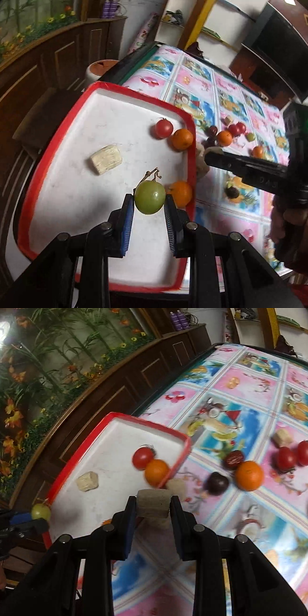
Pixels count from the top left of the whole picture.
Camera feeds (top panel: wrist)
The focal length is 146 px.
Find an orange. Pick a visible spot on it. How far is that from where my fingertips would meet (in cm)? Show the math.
Where the fingertips would meet: at (148, 198), depth ≈ 13.1 cm
Orange: at (182, 138), depth ≈ 22.2 cm
Ahead = object depth − fingertip depth = 22.2 − 13.1 = 9.1 cm
Right of the fingertips ≈ 5.2 cm
Down from the fingertips ≈ -6.8 cm
Straight-line distance = √(ahead² + right² + down²) = √(9.1² + 5.2² + (-6.8)²) = 12.5 cm
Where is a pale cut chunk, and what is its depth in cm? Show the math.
Position in the image: (106, 159)
Edges: (93, 166), (119, 151)
Size in pixels = √((119 − 93)² + (166 − 151)²) = 30 px
Actual size ≈ 3.7 cm
Depth = focal length × actual size ÷ size in pixels = 146 × 3.7 ÷ 30 = 18.0 cm
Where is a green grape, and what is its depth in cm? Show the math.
Position in the image: (149, 198)
Edges: (134, 196), (164, 188)
Size in pixels = √((164 − 134)² + (196 − 188)²) = 31 px
Actual size ≈ 2.4 cm
Depth = focal length × actual size ÷ size in pixels = 146 × 2.4 ÷ 31 = 11.3 cm
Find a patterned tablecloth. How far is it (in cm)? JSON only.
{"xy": [228, 94], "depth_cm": 42.9}
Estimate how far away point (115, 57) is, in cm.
132.8
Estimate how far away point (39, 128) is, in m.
0.483
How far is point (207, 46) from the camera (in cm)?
108.2
